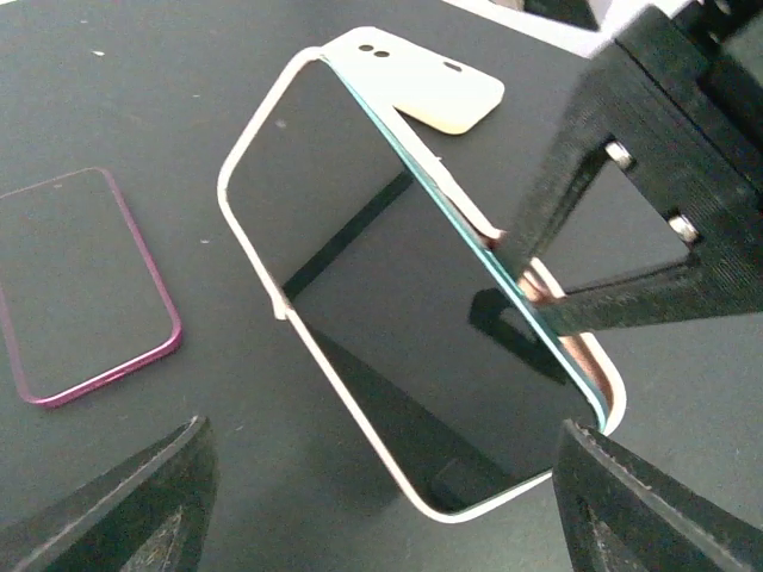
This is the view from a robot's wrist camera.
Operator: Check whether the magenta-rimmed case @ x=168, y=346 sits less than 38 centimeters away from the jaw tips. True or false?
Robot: True.
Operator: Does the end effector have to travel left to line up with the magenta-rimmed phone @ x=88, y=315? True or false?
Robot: True.
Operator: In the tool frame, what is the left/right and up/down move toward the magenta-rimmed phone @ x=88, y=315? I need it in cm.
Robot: 14.9 centimeters left / 4.0 centimeters down.
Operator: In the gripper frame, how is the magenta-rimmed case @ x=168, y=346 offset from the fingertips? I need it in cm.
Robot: 10.5 centimeters left / 5.0 centimeters down / 11.7 centimeters forward.
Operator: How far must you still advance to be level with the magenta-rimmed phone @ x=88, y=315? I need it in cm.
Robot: 12.9 centimeters.
